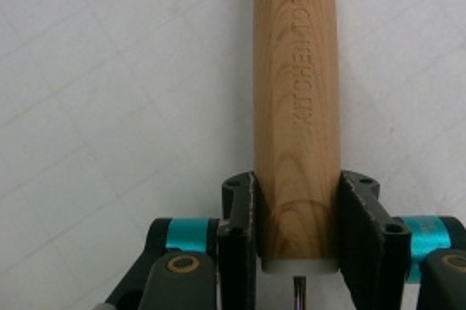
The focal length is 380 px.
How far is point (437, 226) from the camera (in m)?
0.08
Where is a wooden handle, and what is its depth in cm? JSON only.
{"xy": [294, 40], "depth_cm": 9.4}
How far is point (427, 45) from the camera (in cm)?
12.5
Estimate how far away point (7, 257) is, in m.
0.12
